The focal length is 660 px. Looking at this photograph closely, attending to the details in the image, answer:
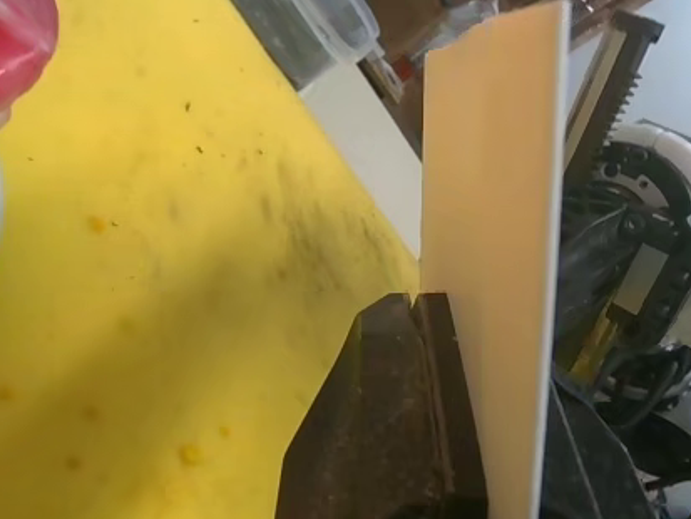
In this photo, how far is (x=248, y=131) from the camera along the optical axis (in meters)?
0.31

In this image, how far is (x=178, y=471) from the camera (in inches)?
6.92

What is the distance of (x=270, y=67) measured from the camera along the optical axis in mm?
379

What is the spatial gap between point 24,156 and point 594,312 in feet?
0.53

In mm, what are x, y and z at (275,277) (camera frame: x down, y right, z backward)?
(7, -27, -263)

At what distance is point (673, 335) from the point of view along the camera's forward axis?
17.5 cm

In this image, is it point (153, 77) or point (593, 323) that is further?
point (153, 77)

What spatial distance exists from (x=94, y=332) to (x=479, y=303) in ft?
0.45

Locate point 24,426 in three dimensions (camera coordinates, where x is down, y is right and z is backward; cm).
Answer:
(3.6, -7.0, -14.6)

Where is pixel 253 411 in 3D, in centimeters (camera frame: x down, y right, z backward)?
(4.9, -2.9, -21.3)

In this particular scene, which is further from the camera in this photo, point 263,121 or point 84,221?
point 263,121

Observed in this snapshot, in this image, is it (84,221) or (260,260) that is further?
(260,260)

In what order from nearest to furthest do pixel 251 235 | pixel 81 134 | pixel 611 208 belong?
1. pixel 611 208
2. pixel 81 134
3. pixel 251 235

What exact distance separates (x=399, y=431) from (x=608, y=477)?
0.77 inches

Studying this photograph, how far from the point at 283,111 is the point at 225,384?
192 millimetres

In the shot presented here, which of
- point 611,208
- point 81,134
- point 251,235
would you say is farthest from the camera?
point 251,235

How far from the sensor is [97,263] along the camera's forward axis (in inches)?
7.46

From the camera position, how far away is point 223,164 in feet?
0.89

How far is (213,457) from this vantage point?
7.43 inches

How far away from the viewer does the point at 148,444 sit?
0.17 m

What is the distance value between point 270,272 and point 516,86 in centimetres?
20.8

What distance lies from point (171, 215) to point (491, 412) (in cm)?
18.6

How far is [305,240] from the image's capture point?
298 mm
